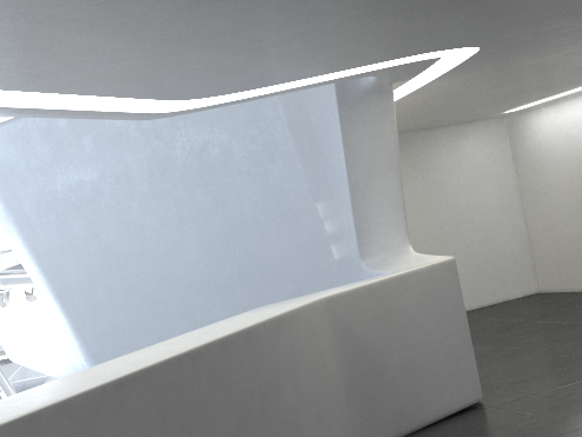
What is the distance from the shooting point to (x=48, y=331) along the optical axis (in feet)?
80.8

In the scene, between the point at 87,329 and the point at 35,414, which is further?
the point at 87,329

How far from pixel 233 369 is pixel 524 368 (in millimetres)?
6251

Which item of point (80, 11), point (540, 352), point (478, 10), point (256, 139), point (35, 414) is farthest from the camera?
point (256, 139)

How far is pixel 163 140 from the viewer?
1858 centimetres

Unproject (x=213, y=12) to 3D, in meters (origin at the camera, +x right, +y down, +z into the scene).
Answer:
(-0.47, -1.26, 6.48)

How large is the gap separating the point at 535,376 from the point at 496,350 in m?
2.68

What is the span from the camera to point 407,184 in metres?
21.3

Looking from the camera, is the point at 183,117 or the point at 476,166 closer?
the point at 183,117

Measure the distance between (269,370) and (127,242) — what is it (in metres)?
11.0

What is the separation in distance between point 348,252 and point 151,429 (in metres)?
7.91

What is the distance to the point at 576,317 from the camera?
56.8 ft

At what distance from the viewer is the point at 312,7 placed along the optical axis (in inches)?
277

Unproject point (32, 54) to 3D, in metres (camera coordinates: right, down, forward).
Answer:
(-1.58, -1.00, 6.47)

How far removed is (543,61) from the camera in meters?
13.4

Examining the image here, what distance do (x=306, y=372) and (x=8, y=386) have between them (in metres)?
39.3

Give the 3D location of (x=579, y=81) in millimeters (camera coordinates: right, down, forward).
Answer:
(4822, -2285, 17388)

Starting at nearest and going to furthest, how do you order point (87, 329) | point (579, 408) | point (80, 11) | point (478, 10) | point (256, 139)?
1. point (80, 11)
2. point (478, 10)
3. point (579, 408)
4. point (256, 139)
5. point (87, 329)

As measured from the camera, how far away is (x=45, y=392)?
275 inches

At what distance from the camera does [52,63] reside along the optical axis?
682 cm

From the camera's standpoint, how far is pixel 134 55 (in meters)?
7.16

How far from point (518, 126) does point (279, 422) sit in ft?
46.2
